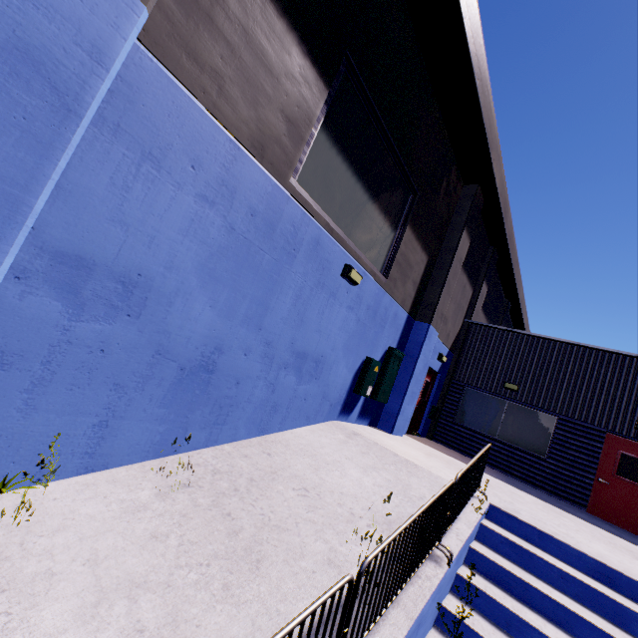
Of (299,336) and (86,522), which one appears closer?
(86,522)

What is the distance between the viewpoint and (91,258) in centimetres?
343

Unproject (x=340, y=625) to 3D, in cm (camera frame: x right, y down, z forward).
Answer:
(14, 207, 216)

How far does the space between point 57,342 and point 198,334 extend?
159cm

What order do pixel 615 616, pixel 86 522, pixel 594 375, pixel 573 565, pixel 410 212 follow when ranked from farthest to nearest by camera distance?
pixel 594 375, pixel 410 212, pixel 573 565, pixel 615 616, pixel 86 522

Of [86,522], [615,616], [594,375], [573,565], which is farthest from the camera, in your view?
[594,375]

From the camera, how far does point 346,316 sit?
7242 millimetres

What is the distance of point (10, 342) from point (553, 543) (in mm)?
7627

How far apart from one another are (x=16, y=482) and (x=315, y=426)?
4.93 m

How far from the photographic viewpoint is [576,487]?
9859 millimetres

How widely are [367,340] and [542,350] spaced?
7661mm

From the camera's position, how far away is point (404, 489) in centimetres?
529

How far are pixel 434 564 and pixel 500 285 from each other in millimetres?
16057

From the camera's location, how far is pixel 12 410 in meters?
3.20

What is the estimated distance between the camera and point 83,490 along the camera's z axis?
3570 millimetres

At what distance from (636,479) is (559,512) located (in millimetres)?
4035

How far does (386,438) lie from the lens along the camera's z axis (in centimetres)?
830

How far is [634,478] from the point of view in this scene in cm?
934

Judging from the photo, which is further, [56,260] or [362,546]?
[362,546]

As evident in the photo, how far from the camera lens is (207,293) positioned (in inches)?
179

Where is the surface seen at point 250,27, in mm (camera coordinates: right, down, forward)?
(-898, -3835, 4195)

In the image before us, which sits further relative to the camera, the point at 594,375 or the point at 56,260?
the point at 594,375

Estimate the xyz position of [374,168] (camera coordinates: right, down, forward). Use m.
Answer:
(1.23, -3.33, 7.07)
